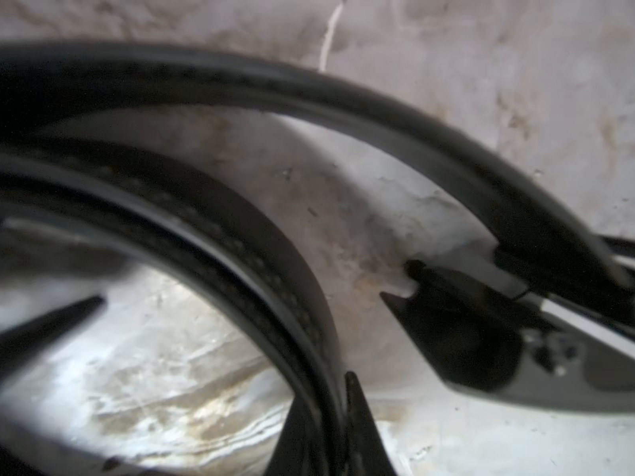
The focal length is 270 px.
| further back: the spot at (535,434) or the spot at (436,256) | spot at (535,434) |
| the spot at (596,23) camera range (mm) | 71 |
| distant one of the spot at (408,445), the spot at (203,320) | spot at (408,445) |
